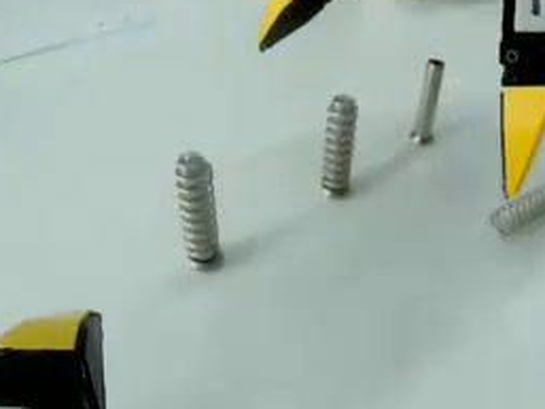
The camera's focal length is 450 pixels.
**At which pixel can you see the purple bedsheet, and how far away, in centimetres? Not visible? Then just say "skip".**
skip

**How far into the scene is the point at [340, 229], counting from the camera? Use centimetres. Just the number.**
23.3

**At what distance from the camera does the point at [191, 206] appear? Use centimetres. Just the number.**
18.8

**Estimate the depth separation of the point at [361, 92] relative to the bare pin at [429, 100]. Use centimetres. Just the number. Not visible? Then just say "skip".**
8.0

